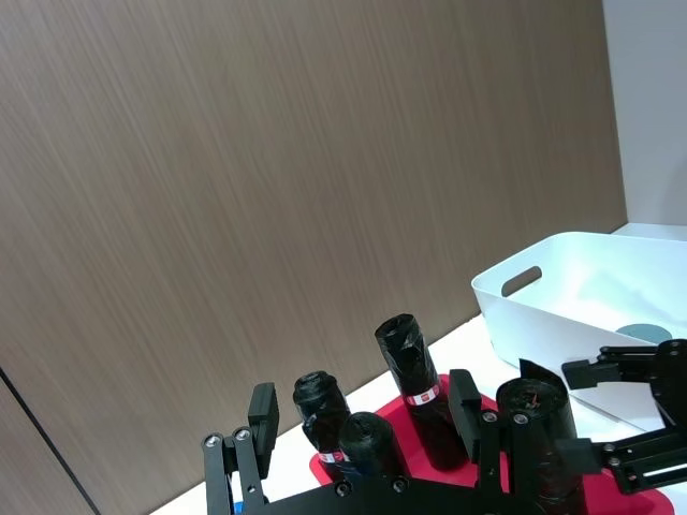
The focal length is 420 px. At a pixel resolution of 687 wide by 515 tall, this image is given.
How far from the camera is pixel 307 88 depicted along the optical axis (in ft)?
1.727

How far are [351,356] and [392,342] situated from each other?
22.2cm

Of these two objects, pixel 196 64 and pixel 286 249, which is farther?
pixel 286 249

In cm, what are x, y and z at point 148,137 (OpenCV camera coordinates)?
(-21.5, -12.5, 45.9)

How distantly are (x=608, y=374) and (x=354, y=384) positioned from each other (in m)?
0.388

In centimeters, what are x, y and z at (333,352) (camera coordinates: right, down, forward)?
(-1.7, 14.0, 59.2)

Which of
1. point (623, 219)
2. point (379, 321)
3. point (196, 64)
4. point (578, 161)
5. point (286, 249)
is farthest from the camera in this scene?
point (623, 219)

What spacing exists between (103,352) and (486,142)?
0.595 metres

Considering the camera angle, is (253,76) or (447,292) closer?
(253,76)

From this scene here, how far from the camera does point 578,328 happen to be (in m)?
0.408

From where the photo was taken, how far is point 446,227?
0.648 m

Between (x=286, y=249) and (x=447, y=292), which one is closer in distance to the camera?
(x=286, y=249)

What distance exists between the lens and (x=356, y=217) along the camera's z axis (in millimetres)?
580

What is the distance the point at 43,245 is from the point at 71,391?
0.161m

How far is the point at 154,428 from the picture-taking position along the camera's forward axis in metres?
0.497

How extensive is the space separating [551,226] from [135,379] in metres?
0.686

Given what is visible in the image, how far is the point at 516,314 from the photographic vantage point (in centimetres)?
48.3

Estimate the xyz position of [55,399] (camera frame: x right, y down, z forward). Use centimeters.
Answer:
(-31.2, 15.8, 45.0)

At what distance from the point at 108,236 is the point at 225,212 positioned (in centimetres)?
12.7

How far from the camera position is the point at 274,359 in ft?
1.817

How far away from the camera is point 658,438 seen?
0.206 meters

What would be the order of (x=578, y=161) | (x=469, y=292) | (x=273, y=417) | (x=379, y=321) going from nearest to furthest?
(x=273, y=417)
(x=379, y=321)
(x=469, y=292)
(x=578, y=161)

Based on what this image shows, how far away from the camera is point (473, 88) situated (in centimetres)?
63.0
